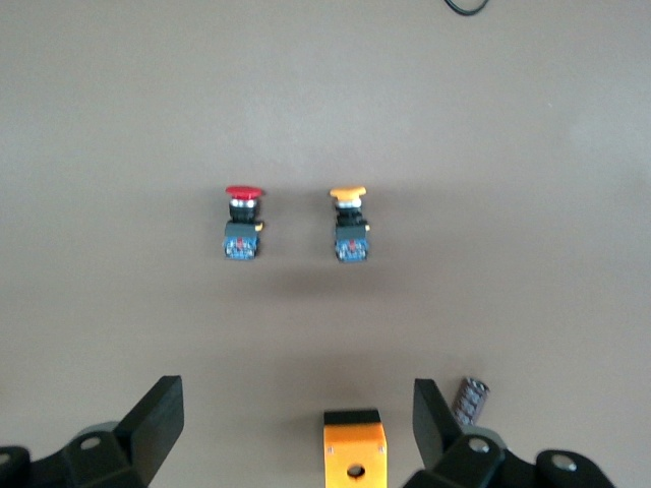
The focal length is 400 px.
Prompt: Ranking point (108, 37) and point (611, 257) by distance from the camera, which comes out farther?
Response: point (611, 257)

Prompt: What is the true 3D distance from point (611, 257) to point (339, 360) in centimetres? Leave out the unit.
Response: 35.3

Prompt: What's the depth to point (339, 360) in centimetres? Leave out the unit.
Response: 49.0

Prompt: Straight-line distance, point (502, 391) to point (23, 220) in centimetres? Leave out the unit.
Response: 61.6

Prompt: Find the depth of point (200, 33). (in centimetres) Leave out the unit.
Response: 40.8

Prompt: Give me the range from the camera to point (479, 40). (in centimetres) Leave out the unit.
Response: 41.6

